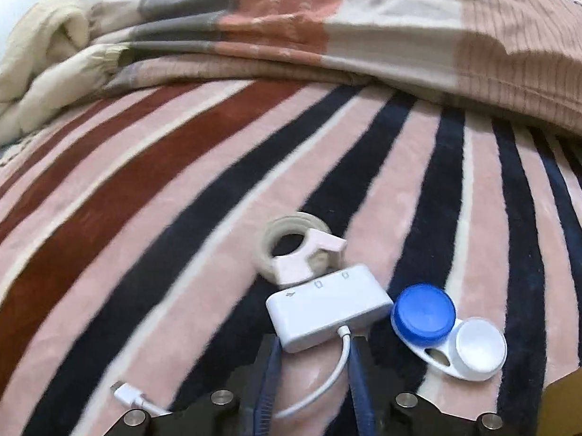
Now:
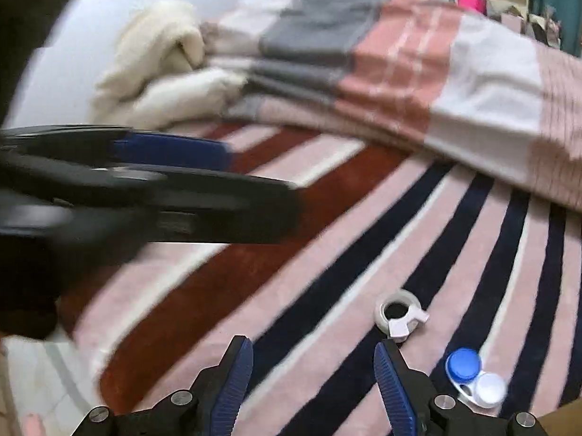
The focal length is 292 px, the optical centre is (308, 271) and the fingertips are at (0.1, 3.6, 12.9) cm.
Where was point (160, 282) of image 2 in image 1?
[6, 276]
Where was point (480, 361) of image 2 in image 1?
[451, 304]
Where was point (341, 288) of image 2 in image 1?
[204, 230]
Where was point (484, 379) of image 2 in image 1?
[465, 334]
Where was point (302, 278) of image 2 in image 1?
[152, 228]
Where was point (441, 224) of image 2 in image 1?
[352, 137]
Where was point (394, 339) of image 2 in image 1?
[291, 287]
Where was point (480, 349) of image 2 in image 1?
[446, 285]
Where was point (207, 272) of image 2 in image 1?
[48, 249]
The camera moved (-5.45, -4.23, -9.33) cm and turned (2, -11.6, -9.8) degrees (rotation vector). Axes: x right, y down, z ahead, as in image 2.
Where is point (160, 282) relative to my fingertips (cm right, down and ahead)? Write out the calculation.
In image 1: (6, 276)
Lens distortion: too large to triangulate
Estimated depth ≈ 28.2 cm
Right of the camera ≈ -15.8 cm
Down from the camera ≈ 1.2 cm
From the fingertips = (right, down, depth) - fingertips = (-15.8, 1.2, 28.2) - (0.1, 3.6, 12.9) = (-15.9, -2.4, 15.3) cm
Would closing now pinch that exact spot? no
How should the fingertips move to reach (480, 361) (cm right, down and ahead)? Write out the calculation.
In image 1: (451, 304)
Lens distortion: too large to triangulate
Estimated depth ≈ 20.4 cm
Right of the camera ≈ 14.3 cm
Down from the camera ≈ 7.6 cm
From the fingertips = (right, down, depth) - fingertips = (14.3, 7.6, 20.4) - (0.1, 3.6, 12.9) = (14.2, 4.0, 7.5) cm
Would closing now pinch that exact spot? no
